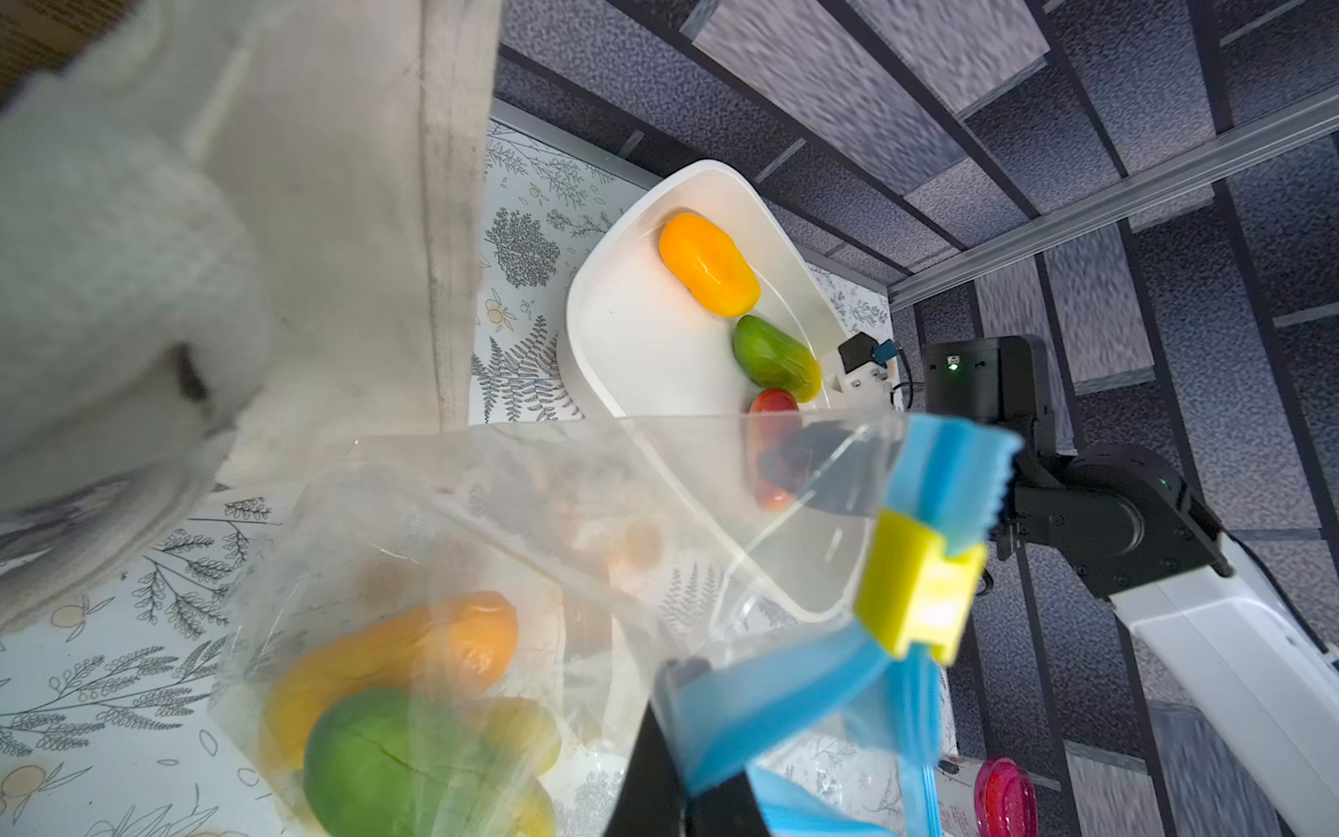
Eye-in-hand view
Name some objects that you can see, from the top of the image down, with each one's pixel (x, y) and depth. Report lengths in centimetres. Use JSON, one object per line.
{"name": "orange vegetable", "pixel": [709, 263], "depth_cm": 44.1}
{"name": "white plastic basin", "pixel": [634, 340], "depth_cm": 43.0}
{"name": "green mango", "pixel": [770, 358], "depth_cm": 47.9}
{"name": "red tomato", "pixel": [770, 400], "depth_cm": 49.3}
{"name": "pink glass object", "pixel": [1005, 797], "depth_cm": 47.1}

